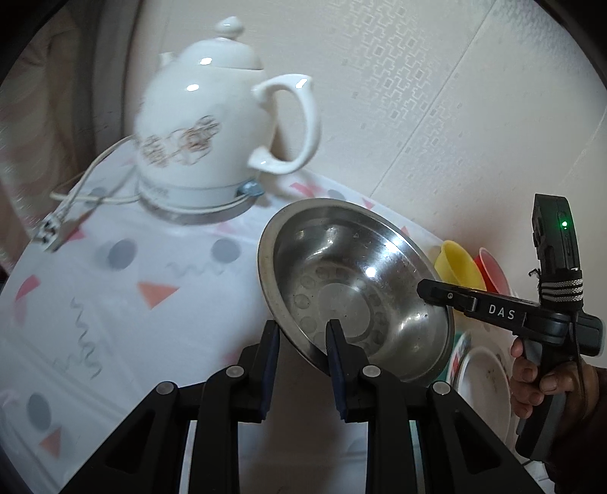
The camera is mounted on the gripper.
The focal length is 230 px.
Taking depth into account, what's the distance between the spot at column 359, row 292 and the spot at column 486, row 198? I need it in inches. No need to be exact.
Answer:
The distance is about 14 inches.
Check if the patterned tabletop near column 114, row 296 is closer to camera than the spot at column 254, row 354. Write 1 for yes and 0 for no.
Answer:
0
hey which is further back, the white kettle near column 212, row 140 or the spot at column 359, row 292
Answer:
The more distant is the spot at column 359, row 292.
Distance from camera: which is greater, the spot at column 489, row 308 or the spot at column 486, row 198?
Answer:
The spot at column 486, row 198, by depth.
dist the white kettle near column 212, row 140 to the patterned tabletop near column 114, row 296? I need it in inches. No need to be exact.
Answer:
I'd say 6 inches.
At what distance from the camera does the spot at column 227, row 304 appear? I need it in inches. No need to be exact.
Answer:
About 7 inches from the camera.
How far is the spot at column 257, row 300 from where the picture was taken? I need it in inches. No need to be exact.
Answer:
About 7 inches from the camera.
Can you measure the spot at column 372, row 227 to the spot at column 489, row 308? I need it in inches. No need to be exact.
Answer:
My estimate is 5 inches.
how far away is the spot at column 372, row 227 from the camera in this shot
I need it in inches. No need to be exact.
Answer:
The depth is 8 inches.
